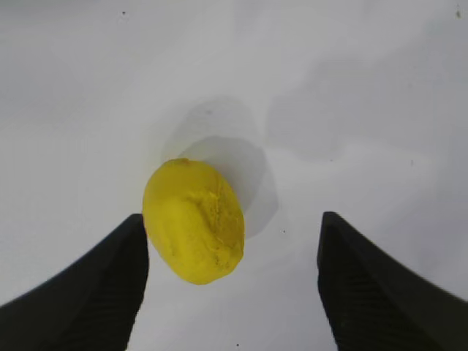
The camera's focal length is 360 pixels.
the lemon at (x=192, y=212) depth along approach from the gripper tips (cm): 5.3
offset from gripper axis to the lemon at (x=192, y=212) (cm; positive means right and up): -1.9, -2.4
